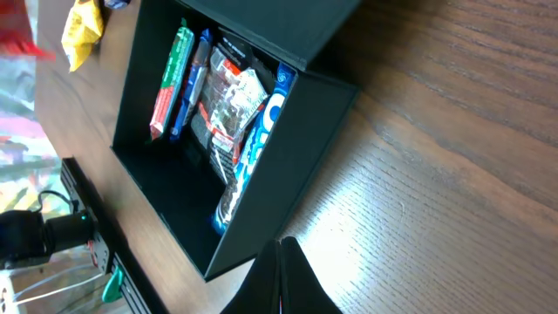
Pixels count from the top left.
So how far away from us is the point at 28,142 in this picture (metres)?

Approx. 1.12 metres.

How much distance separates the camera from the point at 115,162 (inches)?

Approx. 20 inches.

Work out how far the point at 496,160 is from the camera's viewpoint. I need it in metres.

Approx. 0.17 metres.

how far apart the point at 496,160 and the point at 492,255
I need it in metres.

Approx. 0.06 metres.

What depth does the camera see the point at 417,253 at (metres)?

Approx. 0.20 metres.

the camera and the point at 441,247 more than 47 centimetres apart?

No.

